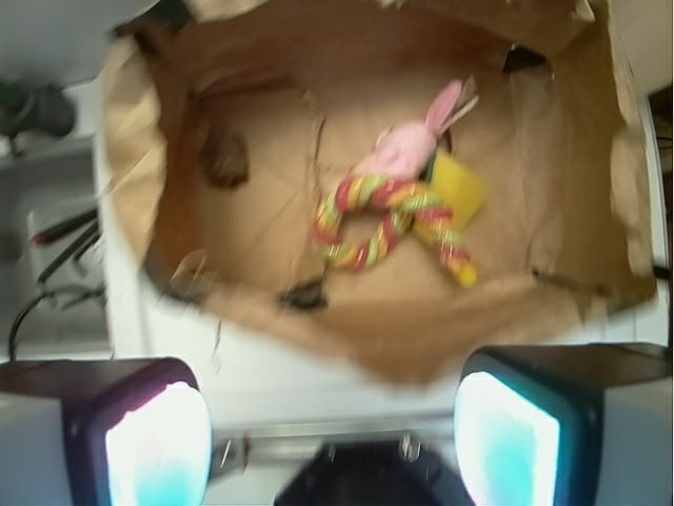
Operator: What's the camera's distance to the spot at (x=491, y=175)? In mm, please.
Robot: Estimated at 259 millimeters.
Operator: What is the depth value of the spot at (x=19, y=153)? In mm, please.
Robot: That's 288 millimeters.
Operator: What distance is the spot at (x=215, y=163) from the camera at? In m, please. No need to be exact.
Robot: Depth: 0.25 meters.
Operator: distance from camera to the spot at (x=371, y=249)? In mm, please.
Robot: About 262 millimeters from the camera.
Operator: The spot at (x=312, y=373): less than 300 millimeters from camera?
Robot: Yep.
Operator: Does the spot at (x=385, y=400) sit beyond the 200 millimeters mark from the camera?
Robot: Yep.
